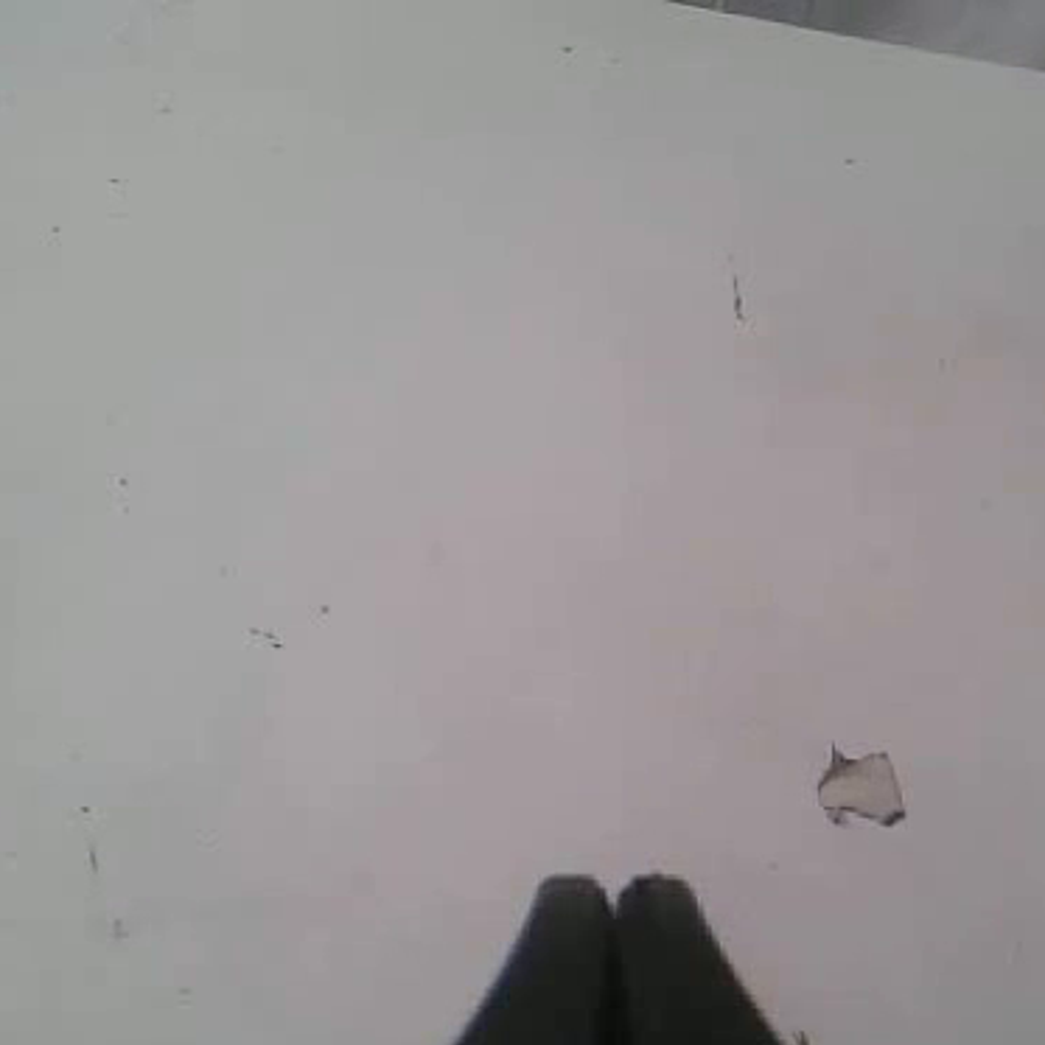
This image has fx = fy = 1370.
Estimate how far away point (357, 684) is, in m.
0.315
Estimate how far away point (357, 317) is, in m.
0.424
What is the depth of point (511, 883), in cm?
28.2
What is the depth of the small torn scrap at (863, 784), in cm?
33.8
